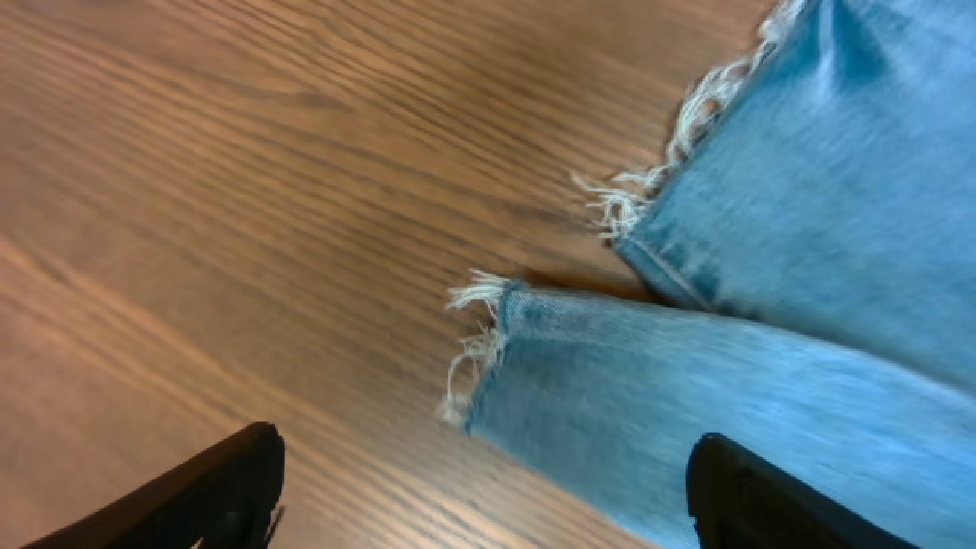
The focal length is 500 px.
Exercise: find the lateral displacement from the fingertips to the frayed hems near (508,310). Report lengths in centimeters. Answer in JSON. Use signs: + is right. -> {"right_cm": 0.8}
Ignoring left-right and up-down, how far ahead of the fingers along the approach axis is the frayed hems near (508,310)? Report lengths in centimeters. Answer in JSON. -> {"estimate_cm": 9.6}
